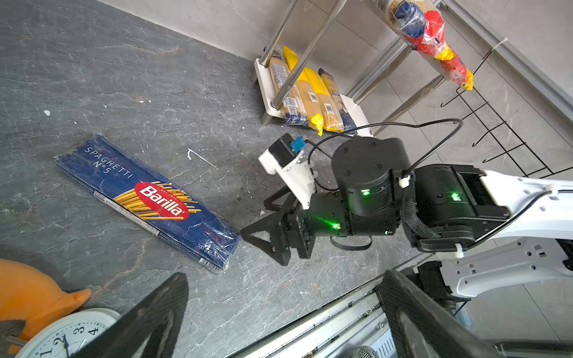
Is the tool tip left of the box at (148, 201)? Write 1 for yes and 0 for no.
0
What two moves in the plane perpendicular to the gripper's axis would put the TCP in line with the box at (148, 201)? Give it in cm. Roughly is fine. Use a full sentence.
Aligning the claw with the box at (148, 201) in the gripper's own frame takes 19 cm to the left and 8 cm down.
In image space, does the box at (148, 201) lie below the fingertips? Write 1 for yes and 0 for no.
0.
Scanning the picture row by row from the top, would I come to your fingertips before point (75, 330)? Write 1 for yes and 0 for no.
1.
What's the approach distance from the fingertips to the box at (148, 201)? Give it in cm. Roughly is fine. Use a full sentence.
Depth-wise, along the approach, the box at (148, 201) lies in front of the fingers by 18 cm.
